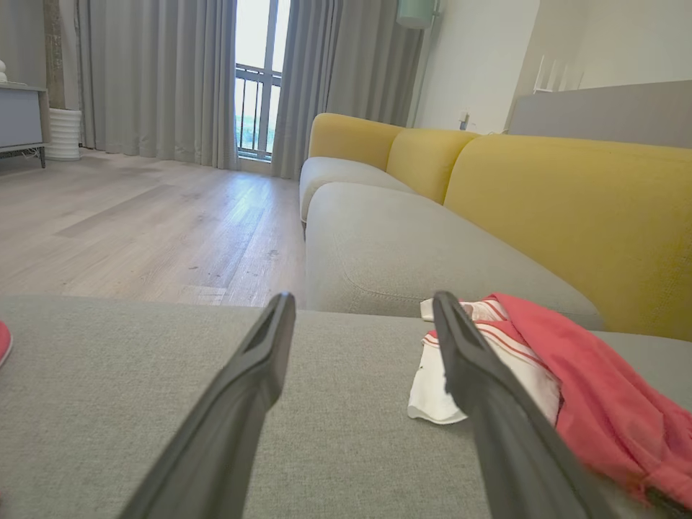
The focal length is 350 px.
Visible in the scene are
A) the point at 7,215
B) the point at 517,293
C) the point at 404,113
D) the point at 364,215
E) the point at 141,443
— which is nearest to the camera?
the point at 141,443

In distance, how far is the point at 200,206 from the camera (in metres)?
2.09

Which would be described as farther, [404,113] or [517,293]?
[404,113]

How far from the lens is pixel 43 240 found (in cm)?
132.0

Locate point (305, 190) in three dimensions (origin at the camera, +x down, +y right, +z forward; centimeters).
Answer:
(-33.7, -19.4, 175.7)

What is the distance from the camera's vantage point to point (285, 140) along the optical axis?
3.44m

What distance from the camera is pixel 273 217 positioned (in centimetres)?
211.9

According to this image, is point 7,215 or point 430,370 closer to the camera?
point 430,370

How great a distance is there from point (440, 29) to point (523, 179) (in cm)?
241.0

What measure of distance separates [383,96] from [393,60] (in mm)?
321

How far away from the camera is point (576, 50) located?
1.66m

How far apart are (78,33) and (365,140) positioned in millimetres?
2577

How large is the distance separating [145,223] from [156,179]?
1.04 meters

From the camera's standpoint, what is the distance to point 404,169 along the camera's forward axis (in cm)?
225.8

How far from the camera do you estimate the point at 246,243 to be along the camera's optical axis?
164.1cm

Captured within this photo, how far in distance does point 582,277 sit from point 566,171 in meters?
0.30

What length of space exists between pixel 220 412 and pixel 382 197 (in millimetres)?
1241

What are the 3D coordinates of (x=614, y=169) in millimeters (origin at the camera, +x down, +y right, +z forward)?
(-207, 610, 769)

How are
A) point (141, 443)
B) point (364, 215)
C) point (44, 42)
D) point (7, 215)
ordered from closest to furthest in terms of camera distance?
point (141, 443) → point (364, 215) → point (7, 215) → point (44, 42)

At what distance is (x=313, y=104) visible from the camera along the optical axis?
11.020ft

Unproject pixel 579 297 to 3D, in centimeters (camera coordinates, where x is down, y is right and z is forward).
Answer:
(7.8, 48.4, 70.1)

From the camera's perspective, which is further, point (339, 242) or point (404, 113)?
point (404, 113)

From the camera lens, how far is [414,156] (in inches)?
82.37
